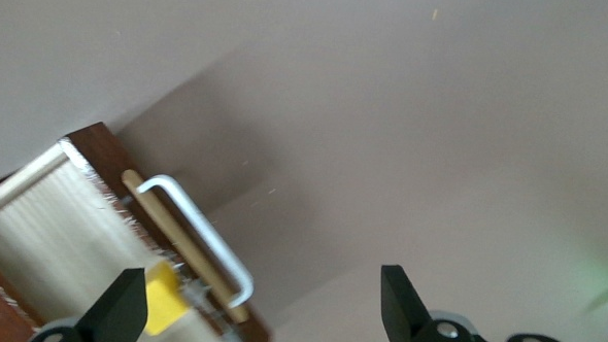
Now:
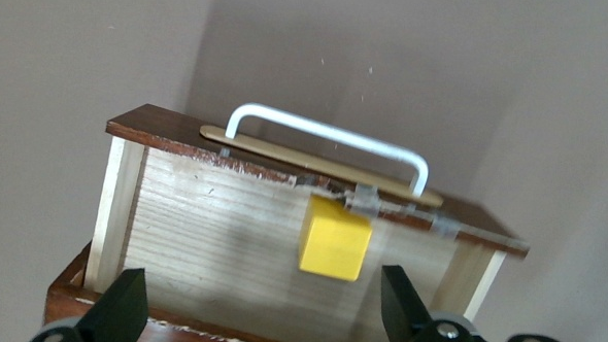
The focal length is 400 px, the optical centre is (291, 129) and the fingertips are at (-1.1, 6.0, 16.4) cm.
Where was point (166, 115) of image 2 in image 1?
[108, 143]
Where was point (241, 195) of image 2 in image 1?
[120, 226]
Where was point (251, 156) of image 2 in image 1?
[143, 215]
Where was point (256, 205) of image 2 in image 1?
[124, 239]
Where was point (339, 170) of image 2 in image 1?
[196, 259]
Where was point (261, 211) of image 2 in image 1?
[125, 245]
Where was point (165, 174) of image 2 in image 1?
[77, 176]
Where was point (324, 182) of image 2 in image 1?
[177, 263]
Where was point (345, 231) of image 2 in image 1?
[168, 302]
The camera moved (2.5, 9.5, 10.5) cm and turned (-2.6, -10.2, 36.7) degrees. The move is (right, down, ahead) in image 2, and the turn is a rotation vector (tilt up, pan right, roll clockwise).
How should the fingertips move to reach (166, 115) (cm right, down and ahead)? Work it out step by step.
Same point in image 1: (108, 143)
Lens distortion: small
Corrected for the turn = (108, 143) rotated by (2.6, 10.2, -36.7) degrees = (220, 205)
Disparity in y = 205 - 115 = 90 px
Pixels from centre = 205 - 129 = 76 px
Depth = (focal length * move down - pixels from centre * move ahead) / disparity = (400 * 9.5 - 76 * 10.5) / 90 = (3800 - 798) / 90 = 3002 / 90 = 33.4 cm
Right of the camera = (x - centre x) * depth / focal length = (166 - 291) * 33.4 / 400 = -10.4 cm
Down from the camera = (y - centre y) * depth / focal length = (115 - 129) * 33.4 / 400 = -1.2 cm
From the fingertips = (right, down, depth) - fingertips = (-10.4, -1.2, 33.4) - (-1.1, 6.0, 16.4) = (-9.3, -7.2, 17.0) cm
Between the fingers? no
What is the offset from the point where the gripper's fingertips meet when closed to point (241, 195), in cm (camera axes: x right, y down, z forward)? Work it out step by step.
Same point in image 1: (120, 226)
Lens distortion: small
Corrected for the turn = (120, 226) rotated by (2.6, 10.2, -36.7) degrees = (276, 261)
Disparity in y = 261 - 195 = 66 px
Pixels from centre = 261 - 129 = 132 px
Depth = (focal length * move down - pixels from centre * move ahead) / disparity = (400 * 9.5 - 132 * 10.5) / 66 = (3800 - 1386) / 66 = 2414 / 66 = 36.6 cm
Right of the camera = (x - centre x) * depth / focal length = (241 - 291) * 36.6 / 400 = -4.6 cm
Down from the camera = (y - centre y) * depth / focal length = (195 - 129) * 36.6 / 400 = 6.0 cm
From the fingertips = (right, down, depth) - fingertips = (-4.6, 6.0, 36.6) - (-1.1, 6.0, 16.4) = (-3.5, 0.0, 20.2) cm
Between the fingers? no
